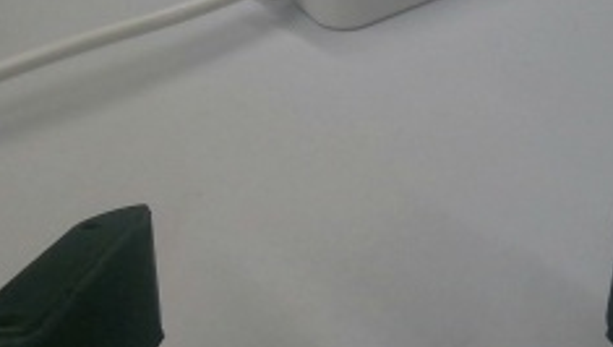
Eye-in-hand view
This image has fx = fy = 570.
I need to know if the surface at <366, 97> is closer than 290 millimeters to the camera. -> Yes
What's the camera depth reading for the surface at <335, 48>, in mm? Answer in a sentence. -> In camera coordinates, the surface at <335, 48> has a depth of 240 millimeters.
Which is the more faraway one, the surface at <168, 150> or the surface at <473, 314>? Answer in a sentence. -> Of the surface at <168, 150> and the surface at <473, 314>, the more distant from the viewpoint is the surface at <168, 150>.
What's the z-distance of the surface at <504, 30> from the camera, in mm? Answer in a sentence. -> Along the camera's viewing axis, the surface at <504, 30> is 233 millimeters out.
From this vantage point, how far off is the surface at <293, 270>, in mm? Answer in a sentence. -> The distance from the camera to the surface at <293, 270> is 163 millimeters.
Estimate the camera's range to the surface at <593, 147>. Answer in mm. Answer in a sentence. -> The camera is separated from the surface at <593, 147> by 182 millimeters.
